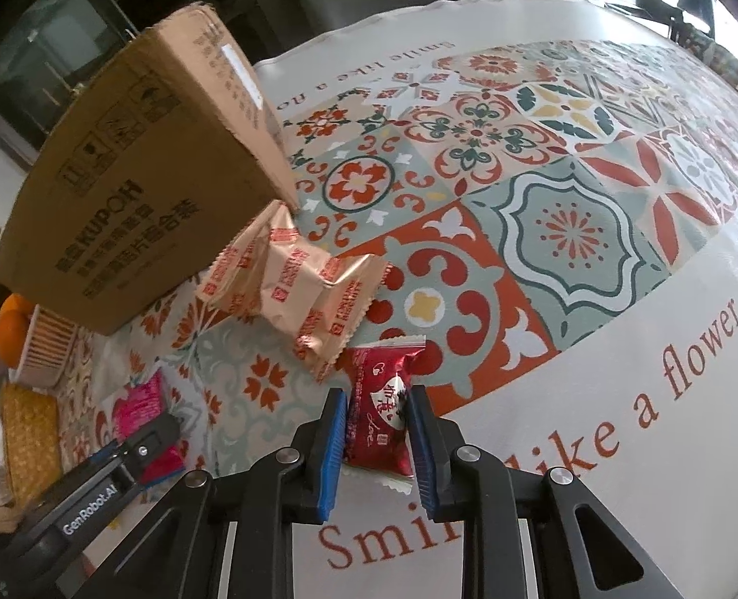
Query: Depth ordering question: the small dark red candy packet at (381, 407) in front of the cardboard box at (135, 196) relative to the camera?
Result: Yes.
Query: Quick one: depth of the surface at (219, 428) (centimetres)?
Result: Around 15.2 centimetres.
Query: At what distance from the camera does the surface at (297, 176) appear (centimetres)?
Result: Around 21.6 centimetres.
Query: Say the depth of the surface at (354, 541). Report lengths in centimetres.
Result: Around 11.0 centimetres.
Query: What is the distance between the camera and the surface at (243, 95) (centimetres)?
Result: Around 15.0 centimetres.
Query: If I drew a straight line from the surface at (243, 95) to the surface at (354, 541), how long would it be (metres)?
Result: Around 0.251 metres.
